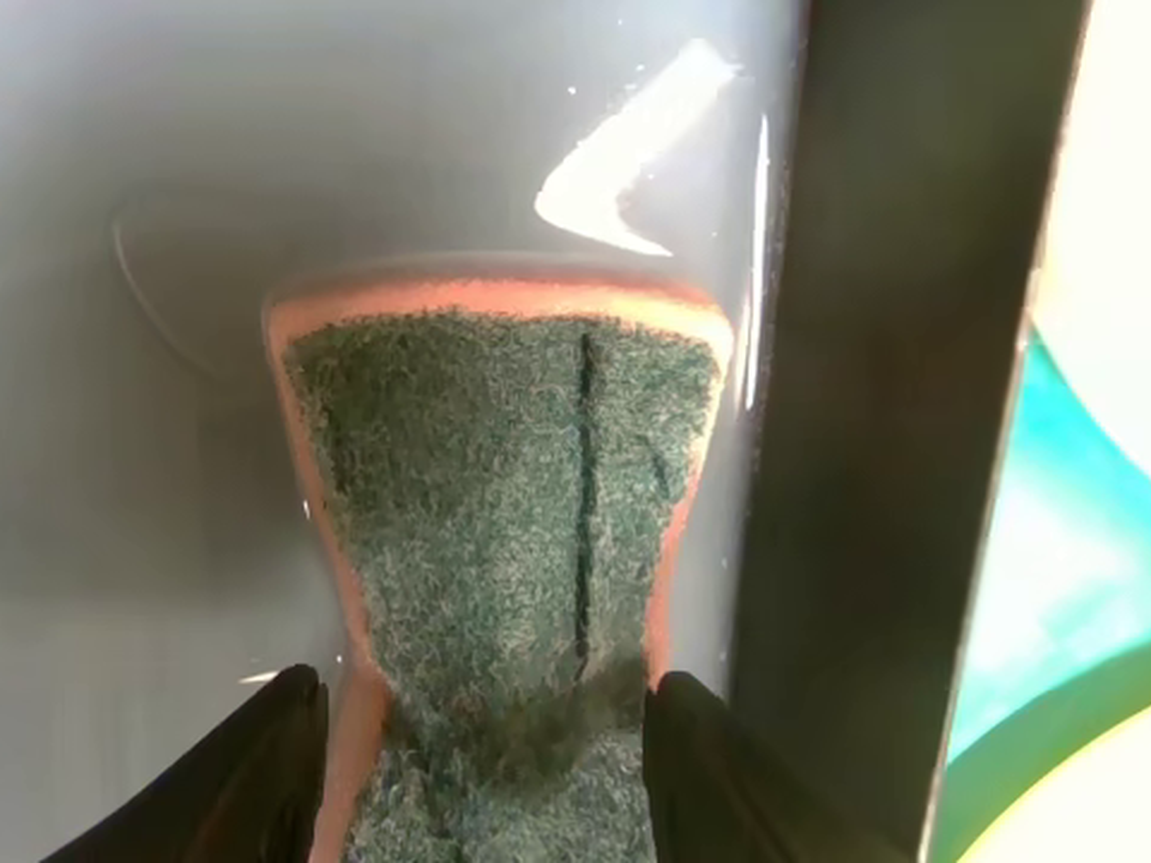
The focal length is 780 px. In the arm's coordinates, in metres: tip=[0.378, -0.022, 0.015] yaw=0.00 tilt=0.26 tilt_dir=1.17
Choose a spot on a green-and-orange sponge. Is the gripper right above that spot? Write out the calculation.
Green-and-orange sponge: at (499, 504)
Going straight down, the gripper lands at: (481, 708)
Offset right in the picture ≈ 0.001 m
Offset up in the picture ≈ 0.029 m
Picture right, in the arm's axes = (cos(yaw), sin(yaw)) = (cos(0.00), sin(0.00)) = (1.000, 0.000)
Picture up, in the arm's axes = (-sin(yaw), cos(yaw)) = (0.000, 1.000)
Move = offset right * picture right + offset up * picture up = 0.001 * (1.000, 0.000) + 0.029 * (0.000, 1.000) = (0.001, 0.029) m
New position = tip + move = (0.378, -0.022) + (0.001, 0.029) = (0.379, 0.007) m
Length of the move = sqrt(0.001^2 + 0.029^2) = 0.029 m
Lined up (within 0.02 m)? 0.029 >= 0.02, so no
